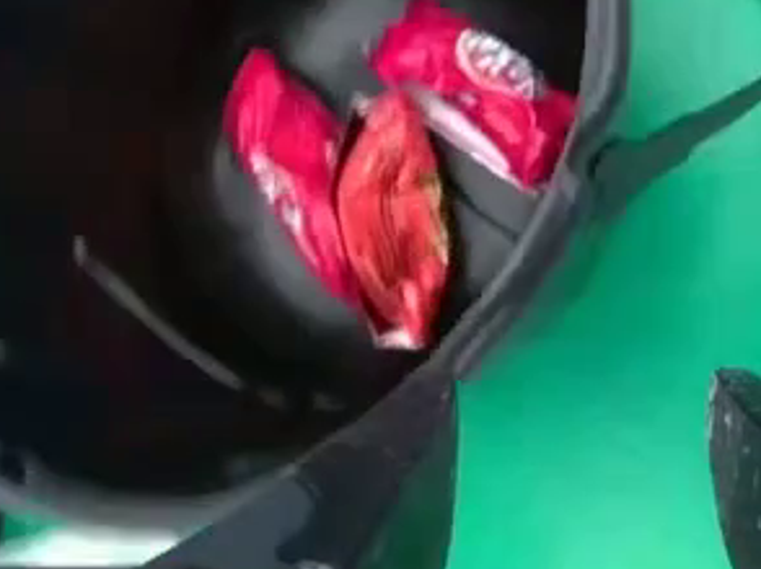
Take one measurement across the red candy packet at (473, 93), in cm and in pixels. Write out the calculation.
Physical size ≈ 3.3 cm
Edges: (444, 138), (507, 44)
Size in pixels = √((507 − 444)² + (138 − 44)²) = 113 px
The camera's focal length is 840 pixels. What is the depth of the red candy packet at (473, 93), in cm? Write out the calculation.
Distance = focal length × physical size ÷ size in pixels = 840 × 3.3 ÷ 113 = 24.5 cm
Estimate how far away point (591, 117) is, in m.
0.124
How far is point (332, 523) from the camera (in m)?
0.068
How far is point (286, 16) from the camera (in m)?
0.267
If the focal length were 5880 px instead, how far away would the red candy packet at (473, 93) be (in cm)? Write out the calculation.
Distance = focal length × physical size ÷ size in pixels = 5880 × 3.3 ÷ 113 = 171.7 cm
